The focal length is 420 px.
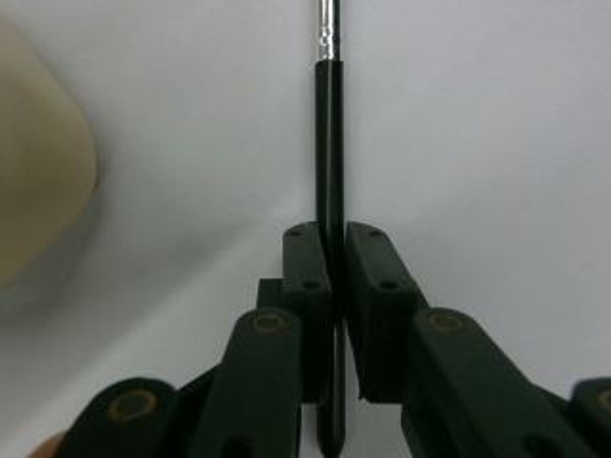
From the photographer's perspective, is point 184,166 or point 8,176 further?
point 184,166

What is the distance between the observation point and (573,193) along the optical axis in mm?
114

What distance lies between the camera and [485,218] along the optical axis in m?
0.11

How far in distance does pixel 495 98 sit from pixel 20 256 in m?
0.13

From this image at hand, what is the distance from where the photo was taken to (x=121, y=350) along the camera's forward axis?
0.366 ft

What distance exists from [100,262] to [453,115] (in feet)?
0.34

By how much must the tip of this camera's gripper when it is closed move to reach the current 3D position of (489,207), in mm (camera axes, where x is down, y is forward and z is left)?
(-13, 0, -43)

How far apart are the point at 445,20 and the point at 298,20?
40 mm

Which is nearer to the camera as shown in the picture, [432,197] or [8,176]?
[8,176]

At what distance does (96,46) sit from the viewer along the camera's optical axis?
0.11 metres

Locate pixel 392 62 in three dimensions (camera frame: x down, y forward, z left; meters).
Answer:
(-0.046, 0.113, -0.024)

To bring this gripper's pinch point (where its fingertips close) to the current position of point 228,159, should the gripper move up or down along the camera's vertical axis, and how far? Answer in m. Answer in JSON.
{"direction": "up", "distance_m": 0.026}

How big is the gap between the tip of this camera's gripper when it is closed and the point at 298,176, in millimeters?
24

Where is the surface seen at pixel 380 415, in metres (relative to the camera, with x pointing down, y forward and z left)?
(0.046, 0.103, -0.019)

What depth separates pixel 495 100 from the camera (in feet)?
0.37

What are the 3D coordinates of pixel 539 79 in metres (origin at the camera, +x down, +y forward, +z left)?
(-0.041, 0.114, -0.064)

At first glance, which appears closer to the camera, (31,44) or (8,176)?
(8,176)

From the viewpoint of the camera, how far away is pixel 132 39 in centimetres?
11.2

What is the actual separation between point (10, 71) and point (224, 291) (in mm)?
68

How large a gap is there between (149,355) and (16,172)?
0.06 meters

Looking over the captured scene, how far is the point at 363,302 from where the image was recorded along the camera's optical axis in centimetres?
7.5

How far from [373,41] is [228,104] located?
0.142ft

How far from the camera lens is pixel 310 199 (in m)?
0.11

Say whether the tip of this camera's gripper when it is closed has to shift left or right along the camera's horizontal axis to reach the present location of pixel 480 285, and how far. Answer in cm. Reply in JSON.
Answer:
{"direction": "right", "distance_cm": 4.0}

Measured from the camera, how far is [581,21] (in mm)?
115
